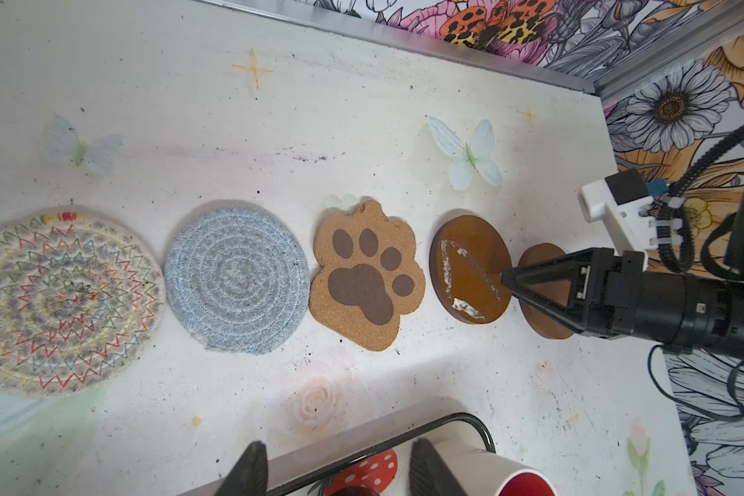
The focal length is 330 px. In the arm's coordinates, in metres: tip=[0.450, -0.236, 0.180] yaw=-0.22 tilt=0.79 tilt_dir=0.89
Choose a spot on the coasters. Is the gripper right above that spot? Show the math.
Coasters: pixel (233, 288)
Where the gripper would land: (244, 398)
Gap right in the picture ≈ -0.013 m
Gap up in the picture ≈ 0.074 m
Picture right, in the arm's axes = (cos(yaw), sin(yaw)) = (cos(-0.22), sin(-0.22)) = (0.976, -0.218)
Picture up, in the arm's axes = (-sin(yaw), cos(yaw)) = (0.218, 0.976)
Move = gap right * picture right + gap up * picture up = -0.013 * (0.976, -0.218) + 0.074 * (0.218, 0.976) = (0.003, 0.075) m
New position = tip + move = (0.450, -0.236) + (0.003, 0.075) = (0.453, -0.161) m
Distance to move = sqrt(0.003^2 + 0.075^2) = 0.075 m
Lined up (within 0.02 m)? 0.075 >= 0.02, so no
